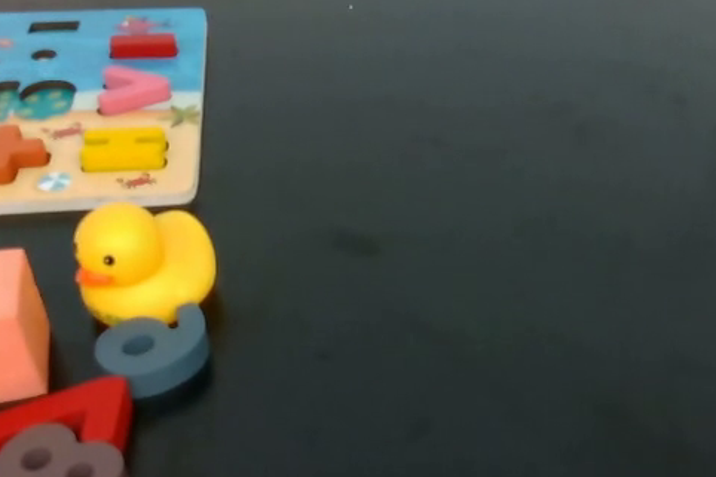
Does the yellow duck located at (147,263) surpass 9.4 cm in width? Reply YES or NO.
NO.
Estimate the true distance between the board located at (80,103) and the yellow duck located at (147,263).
Around 0.176 m.
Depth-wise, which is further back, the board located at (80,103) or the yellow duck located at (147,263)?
The board.
